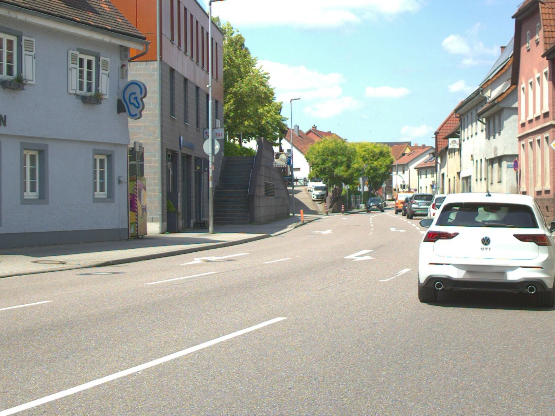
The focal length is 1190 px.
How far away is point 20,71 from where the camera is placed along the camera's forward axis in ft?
95.5

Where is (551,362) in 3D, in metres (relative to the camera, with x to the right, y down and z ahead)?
(2.43, 1.36, 10.60)

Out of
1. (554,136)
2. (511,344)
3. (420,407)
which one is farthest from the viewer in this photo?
(554,136)

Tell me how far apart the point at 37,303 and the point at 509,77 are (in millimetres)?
55631

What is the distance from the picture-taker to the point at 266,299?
16.3 m

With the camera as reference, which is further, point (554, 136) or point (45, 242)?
point (554, 136)

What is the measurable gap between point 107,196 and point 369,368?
23.6 metres

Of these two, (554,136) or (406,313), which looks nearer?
(406,313)

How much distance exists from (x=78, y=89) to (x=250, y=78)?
121ft

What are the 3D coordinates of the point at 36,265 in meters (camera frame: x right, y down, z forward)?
(-4.99, 1.19, 24.56)

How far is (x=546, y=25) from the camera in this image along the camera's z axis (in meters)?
51.8

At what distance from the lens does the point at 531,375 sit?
9.90 metres

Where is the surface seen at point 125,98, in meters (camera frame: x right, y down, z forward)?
(-4.28, -3.06, 33.45)

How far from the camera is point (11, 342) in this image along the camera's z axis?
11466 mm

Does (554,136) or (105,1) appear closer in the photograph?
(105,1)

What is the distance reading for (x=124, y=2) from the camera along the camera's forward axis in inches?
1634

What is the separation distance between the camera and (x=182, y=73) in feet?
145

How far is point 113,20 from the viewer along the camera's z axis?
32.6 metres

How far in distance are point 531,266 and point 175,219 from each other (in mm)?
27911

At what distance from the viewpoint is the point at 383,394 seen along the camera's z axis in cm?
896

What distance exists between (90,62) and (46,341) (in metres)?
20.8

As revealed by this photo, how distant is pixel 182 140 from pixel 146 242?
10.6 m

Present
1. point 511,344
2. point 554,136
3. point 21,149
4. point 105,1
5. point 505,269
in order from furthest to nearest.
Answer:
1. point 554,136
2. point 105,1
3. point 21,149
4. point 505,269
5. point 511,344
